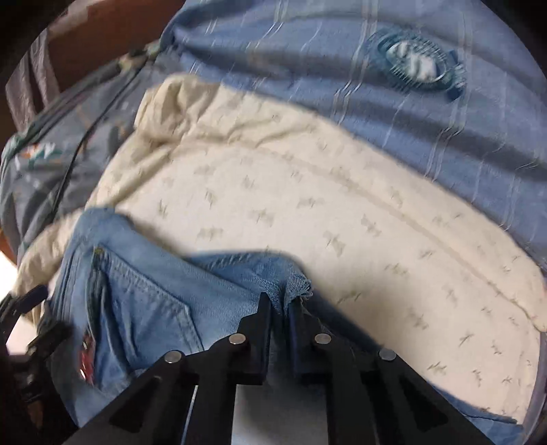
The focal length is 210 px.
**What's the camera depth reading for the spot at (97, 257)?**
0.125 meters

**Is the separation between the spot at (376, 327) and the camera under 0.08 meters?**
no

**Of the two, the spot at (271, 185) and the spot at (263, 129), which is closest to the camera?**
the spot at (271, 185)

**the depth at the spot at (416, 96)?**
0.188 meters

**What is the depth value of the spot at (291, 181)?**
0.246 meters

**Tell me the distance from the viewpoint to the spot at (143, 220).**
0.215 meters

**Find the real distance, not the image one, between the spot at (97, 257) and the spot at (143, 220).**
0.098 meters

